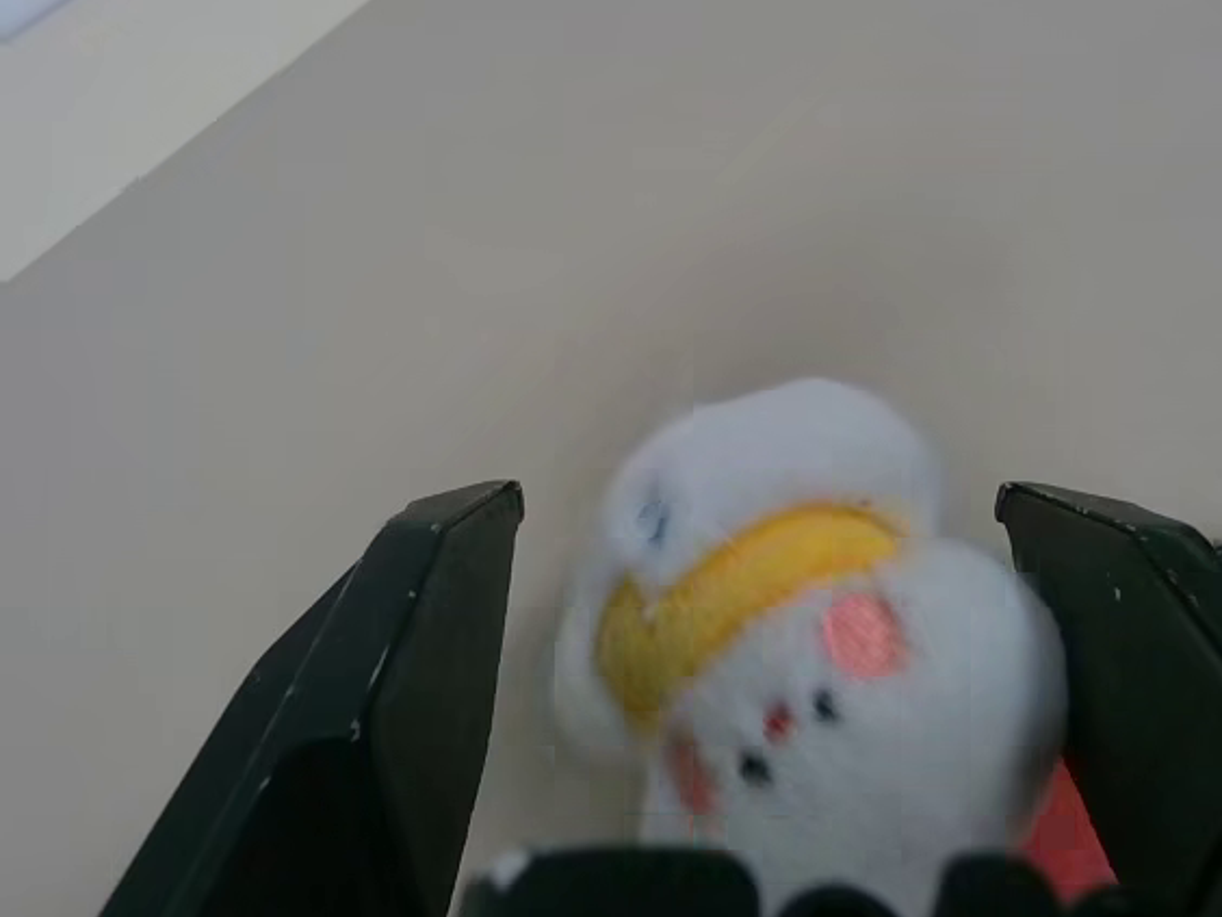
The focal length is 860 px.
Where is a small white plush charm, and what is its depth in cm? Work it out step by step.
Position in the image: (791, 608)
Opposite edges: (644, 784), (969, 547)
Size in pixels = √((969 − 644)² + (784 − 547)²) = 402 px
True size ≈ 4.4 cm
Depth = focal length × true size / size in pixels = 860 × 4.4 / 402 = 9.4 cm
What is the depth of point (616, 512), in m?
0.102
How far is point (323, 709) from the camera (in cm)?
6.0
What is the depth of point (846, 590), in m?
0.085
